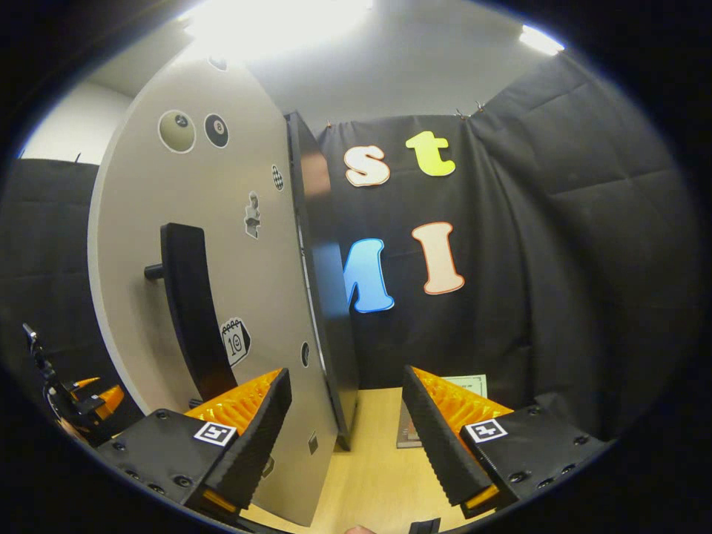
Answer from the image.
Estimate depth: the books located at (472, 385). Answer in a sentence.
The books located at (472, 385) have a depth from the camera of 19.5 inches.
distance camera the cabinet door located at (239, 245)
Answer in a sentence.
By my estimate, the cabinet door located at (239, 245) is 7.8 inches from the camera.
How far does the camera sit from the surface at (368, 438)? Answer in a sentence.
The camera sees the surface at (368, 438) at a depth of 19.2 inches.
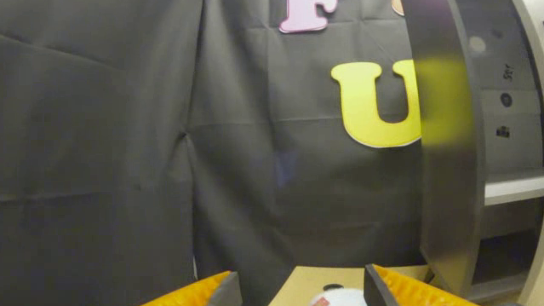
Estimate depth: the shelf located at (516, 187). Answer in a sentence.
The shelf located at (516, 187) has a depth from the camera of 13.3 inches.
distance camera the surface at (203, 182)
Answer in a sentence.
By my estimate, the surface at (203, 182) is 36.0 inches from the camera.
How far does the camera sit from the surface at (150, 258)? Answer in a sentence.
The camera sees the surface at (150, 258) at a depth of 27.5 inches.
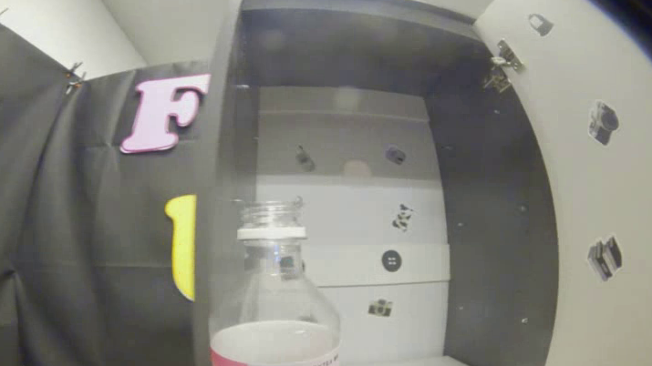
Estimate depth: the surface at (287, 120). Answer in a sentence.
The surface at (287, 120) has a depth from the camera of 24.2 inches.
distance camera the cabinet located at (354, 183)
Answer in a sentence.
By my estimate, the cabinet located at (354, 183) is 22.6 inches from the camera.
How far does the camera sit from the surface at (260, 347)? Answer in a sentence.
The camera sees the surface at (260, 347) at a depth of 3.4 inches.
